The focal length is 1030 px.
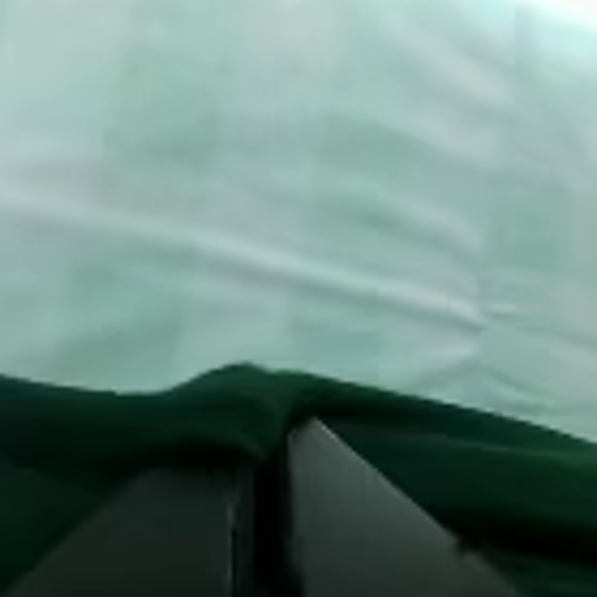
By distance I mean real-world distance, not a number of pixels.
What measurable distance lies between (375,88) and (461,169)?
0.046 meters

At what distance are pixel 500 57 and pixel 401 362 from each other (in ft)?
0.414

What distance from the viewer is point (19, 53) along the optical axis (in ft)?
1.038

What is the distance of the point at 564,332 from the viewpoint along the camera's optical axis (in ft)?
1.328

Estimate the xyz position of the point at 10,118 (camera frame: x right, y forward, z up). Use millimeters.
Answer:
(-88, 314, 55)

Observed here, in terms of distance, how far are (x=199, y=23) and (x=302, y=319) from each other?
0.346 feet

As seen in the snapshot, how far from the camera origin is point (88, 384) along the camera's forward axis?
31.9cm

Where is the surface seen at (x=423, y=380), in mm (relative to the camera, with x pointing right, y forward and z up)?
(45, 374, -29)

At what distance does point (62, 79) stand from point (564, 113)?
20.1 cm

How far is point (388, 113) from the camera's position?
0.374 meters

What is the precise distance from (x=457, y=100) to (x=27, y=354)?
7.27 inches

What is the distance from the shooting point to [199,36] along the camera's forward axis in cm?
34.1

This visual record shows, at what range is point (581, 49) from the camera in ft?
1.371

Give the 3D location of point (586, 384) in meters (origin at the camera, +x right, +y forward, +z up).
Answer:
(0.113, 0.408, -0.034)

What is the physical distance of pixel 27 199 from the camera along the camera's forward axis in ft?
1.032

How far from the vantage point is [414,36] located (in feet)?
1.250

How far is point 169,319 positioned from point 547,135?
17.4 centimetres

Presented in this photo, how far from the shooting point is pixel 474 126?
0.391m
